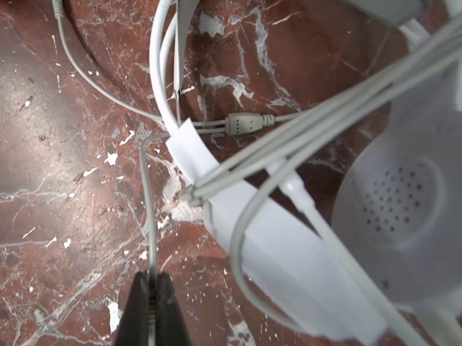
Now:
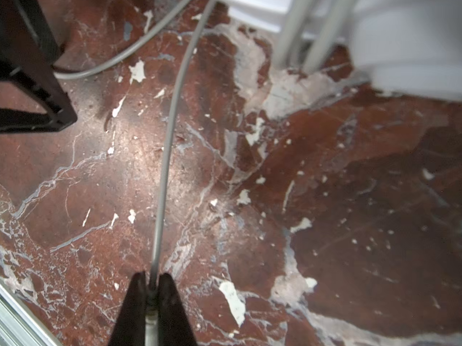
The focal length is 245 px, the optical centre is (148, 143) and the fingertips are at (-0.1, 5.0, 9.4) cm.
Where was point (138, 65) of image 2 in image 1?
[114, 155]
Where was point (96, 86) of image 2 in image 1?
[79, 152]
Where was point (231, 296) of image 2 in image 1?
[113, 313]
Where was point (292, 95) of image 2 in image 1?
[186, 212]
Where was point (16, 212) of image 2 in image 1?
out of view
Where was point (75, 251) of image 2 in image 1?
[6, 254]
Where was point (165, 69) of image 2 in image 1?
[128, 166]
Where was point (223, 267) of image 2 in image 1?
[116, 293]
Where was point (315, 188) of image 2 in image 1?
[180, 262]
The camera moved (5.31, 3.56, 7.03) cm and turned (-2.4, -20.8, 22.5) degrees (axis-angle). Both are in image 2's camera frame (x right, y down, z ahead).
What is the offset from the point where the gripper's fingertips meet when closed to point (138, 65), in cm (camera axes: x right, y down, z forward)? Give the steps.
Same point in image 1: (114, 155)
Lens distortion: small, but non-square pixels can throw off triangulation
Estimated depth ≈ 13.0 cm
Right of the camera ≈ -0.5 cm
Down from the camera ≈ -3.9 cm
Offset = (right, down, depth) - fingertips = (-0.5, -3.9, 13.0) - (-0.1, 5.0, 9.4) = (-0.4, -8.9, 3.6) cm
Between the fingers? no
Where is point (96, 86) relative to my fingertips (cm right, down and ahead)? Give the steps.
Same point in image 1: (79, 152)
Lens distortion: small
With the camera's turn undone = (79, 152) rotated by (2.4, 20.8, -22.5) degrees = (174, 150)
Shift in x = 174 - 96 = 78 px
Pixels from centre = 174 - 148 = 26 px
Depth = (focal length · move right - pixels from centre · move ahead) / shift = (245 · 5.31 - 26 · 7.03) / 78 = (1300.95 - 182.78) / 78 = 1118.17 / 78 = 14.3 cm
Right of the camera ≈ -3.1 cm
Down from the camera ≈ -3.1 cm
Offset = (right, down, depth) - fingertips = (-3.1, -3.1, 14.3) - (-0.1, 5.0, 9.4) = (-3.0, -8.1, 4.9) cm
Between the fingers? no
